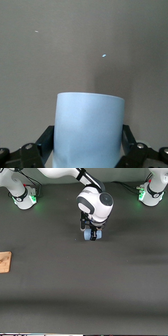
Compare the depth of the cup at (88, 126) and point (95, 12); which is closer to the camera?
The cup at (88, 126)
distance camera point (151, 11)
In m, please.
~0.266 m
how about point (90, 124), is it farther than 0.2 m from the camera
No
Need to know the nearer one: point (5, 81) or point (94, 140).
Point (94, 140)
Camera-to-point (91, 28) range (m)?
~0.277 m
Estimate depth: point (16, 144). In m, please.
~0.271 m
